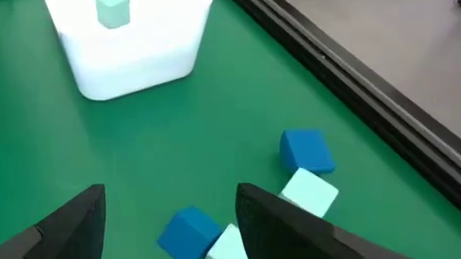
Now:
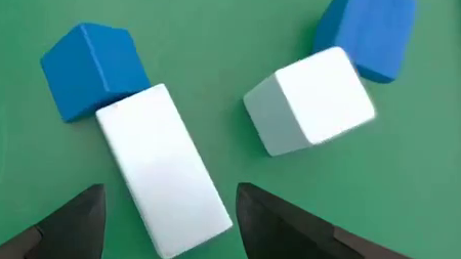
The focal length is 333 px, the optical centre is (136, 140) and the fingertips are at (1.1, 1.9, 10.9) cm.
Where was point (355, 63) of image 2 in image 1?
[313, 171]
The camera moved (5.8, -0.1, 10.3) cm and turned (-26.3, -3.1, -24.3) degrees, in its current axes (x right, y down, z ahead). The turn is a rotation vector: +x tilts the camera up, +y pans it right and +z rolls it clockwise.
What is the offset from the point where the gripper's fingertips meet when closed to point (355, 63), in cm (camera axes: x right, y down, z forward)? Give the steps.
Match in image 1: (313, 171)
Lens distortion: small
Without the rotation = (313, 171) rotated by (26.3, 3.1, 24.3) degrees = (342, 96)
Parallax in y = 96 - 63 = 33 px
Pixels from centre = 96 - 140 = -44 px
Depth = (focal length * move down - pixels from centre * move ahead) / parallax = (333 * (-0.1) - (-44) * 10.3) / 33 = (-33.3 - (-453.2)) / 33 = 419.9 / 33 = 12.7 cm
Right of the camera ~ 8.5 cm
Down from the camera ~ -3.0 cm
From the fingertips = (right, down, depth) - fingertips = (8.5, -3.0, 12.7) - (1.1, 1.9, 10.9) = (7.4, -4.9, 1.8) cm
Between the fingers? no
